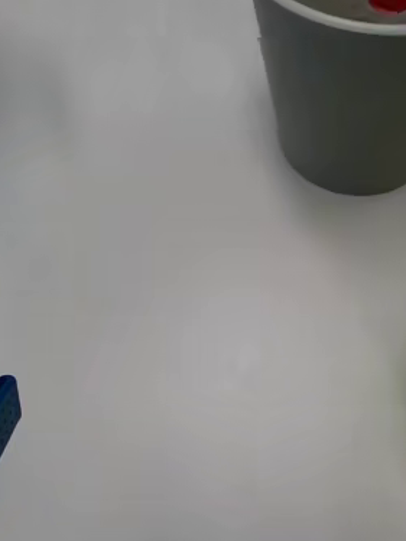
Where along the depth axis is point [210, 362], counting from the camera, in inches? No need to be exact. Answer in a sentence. The distance from the camera to point [210, 362] is 19 in.
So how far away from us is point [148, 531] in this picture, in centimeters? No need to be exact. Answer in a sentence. Relative to the camera, point [148, 531] sits at a depth of 43 cm.
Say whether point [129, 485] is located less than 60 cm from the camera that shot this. Yes.
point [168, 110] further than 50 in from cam No.
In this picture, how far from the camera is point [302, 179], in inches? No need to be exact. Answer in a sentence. Measured from the camera, point [302, 179] is 21 in away.
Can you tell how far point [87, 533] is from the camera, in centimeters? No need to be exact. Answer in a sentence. Relative to the camera, point [87, 533] sits at a depth of 43 cm.
